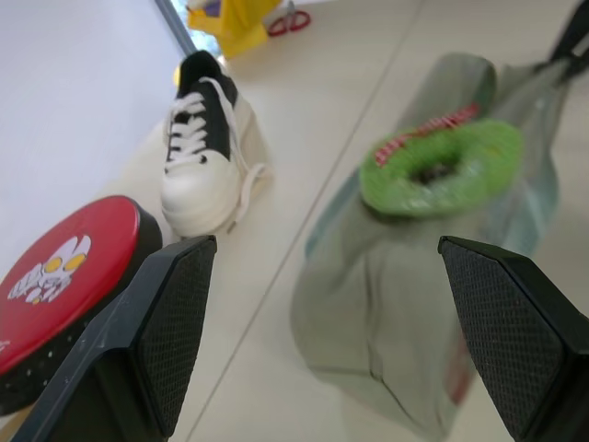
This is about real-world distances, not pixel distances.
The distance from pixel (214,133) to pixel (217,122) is 0.016 m.
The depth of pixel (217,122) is 0.438 m.
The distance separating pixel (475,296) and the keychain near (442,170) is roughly 0.110 m.
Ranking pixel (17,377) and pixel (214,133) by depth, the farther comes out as pixel (214,133).
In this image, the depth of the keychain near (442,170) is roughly 0.182 m.
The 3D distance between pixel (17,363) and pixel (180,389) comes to 0.328 m.
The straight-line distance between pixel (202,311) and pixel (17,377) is 0.326 m.
